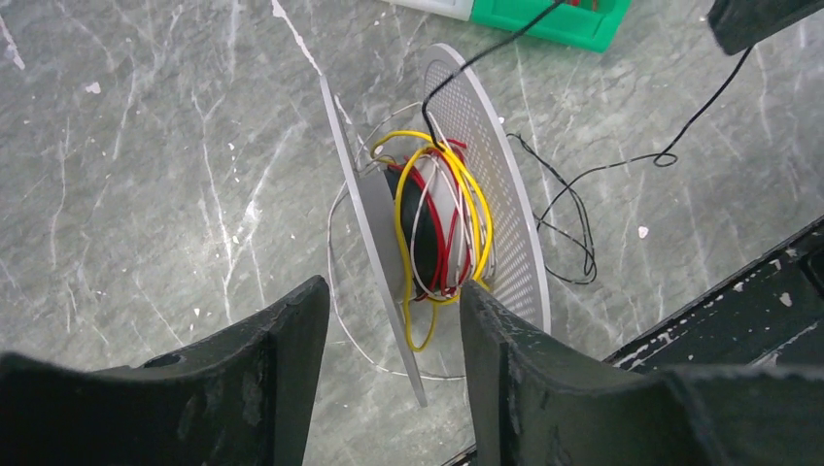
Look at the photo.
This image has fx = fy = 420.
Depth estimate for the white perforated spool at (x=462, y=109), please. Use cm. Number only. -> 20.1
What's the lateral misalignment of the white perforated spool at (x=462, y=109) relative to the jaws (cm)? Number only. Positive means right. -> +3.0
